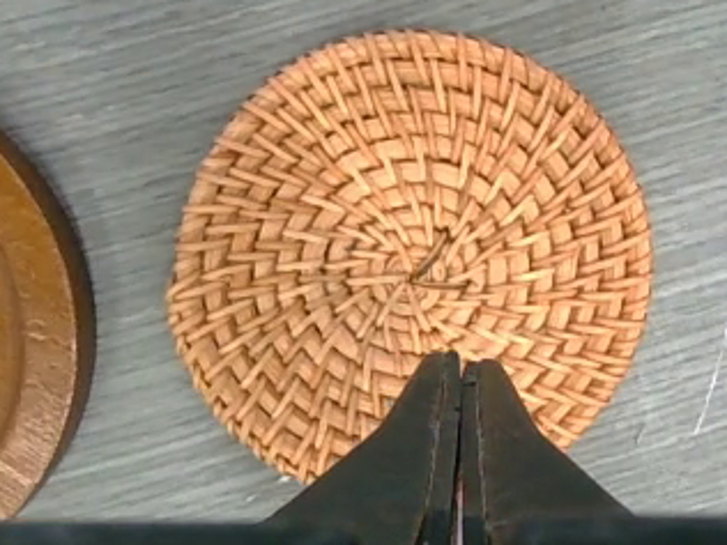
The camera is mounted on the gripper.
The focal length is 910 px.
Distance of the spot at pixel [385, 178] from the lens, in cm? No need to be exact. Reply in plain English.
15cm from the camera.
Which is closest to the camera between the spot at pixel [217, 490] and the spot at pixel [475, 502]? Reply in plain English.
That's the spot at pixel [475, 502].
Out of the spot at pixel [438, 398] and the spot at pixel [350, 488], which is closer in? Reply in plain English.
The spot at pixel [350, 488] is nearer the lens.
